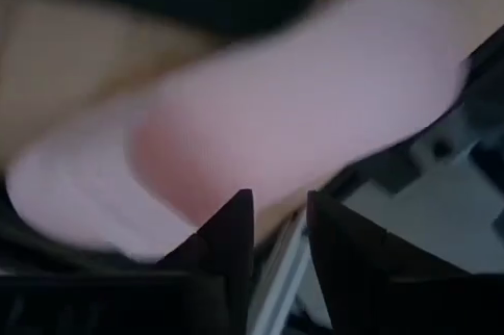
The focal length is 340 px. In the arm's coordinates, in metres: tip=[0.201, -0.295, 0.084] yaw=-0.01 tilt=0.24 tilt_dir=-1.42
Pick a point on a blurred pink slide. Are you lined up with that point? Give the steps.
Blurred pink slide: at (226, 138)
Spot straight below the gripper: (266, 114)
Offset right in the picture: about -0.020 m
Offset up in the picture: about -0.015 m
Picture right, in the arm's axes = (cos(yaw), sin(yaw)) = (cos(-0.01), sin(-0.01)) = (1.000, -0.010)
Picture up, in the arm's axes = (-sin(yaw), cos(yaw)) = (0.010, 1.000)
Move = offset right * picture right + offset up * picture up = -0.020 * (1.000, -0.010) + (-0.015) * (0.010, 1.000) = (-0.020, -0.015) m
Goal = tip + move = (0.201, -0.295) + (-0.020, -0.015) = (0.181, -0.310) m
Length of the move = sqrt((-0.020)^2 + (-0.015)^2) = 0.025 m
Lined up (within 0.02 m)? 0.025 >= 0.02, so no
